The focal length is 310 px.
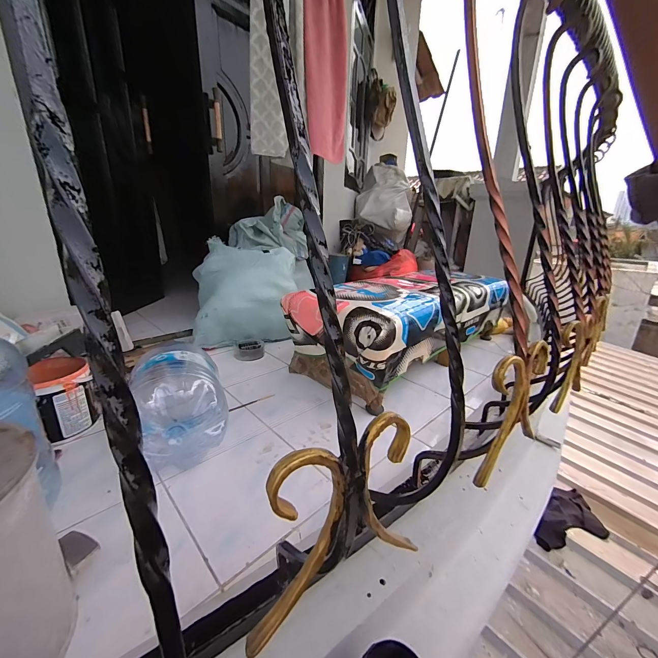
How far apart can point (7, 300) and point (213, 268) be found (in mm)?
730

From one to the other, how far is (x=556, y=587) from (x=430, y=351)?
4.770ft

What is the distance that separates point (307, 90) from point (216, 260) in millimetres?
761

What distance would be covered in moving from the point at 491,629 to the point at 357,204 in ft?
9.20

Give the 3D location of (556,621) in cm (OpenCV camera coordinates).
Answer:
(101.1, 130.0, 137.1)

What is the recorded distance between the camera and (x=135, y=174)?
1816mm

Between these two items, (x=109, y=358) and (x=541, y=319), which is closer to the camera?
(x=109, y=358)

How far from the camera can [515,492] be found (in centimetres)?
74.9

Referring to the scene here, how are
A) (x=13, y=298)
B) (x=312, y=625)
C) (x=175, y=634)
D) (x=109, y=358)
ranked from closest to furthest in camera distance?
(x=109, y=358), (x=175, y=634), (x=312, y=625), (x=13, y=298)

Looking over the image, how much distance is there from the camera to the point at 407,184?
261.3 cm

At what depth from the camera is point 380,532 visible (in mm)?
249

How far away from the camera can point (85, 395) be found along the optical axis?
2.773 ft

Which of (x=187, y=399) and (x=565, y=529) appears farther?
(x=565, y=529)

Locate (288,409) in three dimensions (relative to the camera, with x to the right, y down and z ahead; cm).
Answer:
(-13.6, 27.1, 103.8)

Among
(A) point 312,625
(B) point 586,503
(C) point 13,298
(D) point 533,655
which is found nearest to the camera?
(A) point 312,625

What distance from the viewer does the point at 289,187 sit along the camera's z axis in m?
2.19

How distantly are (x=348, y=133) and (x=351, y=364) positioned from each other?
203.4 centimetres

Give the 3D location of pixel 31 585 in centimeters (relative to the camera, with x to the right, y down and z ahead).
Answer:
(-37.7, 32.4, 39.1)

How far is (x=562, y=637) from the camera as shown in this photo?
4.316ft

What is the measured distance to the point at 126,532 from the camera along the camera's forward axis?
1.905 ft

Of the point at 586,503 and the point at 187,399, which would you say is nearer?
the point at 187,399

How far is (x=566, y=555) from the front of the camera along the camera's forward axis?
5.577 ft

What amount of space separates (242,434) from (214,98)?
72.98 inches
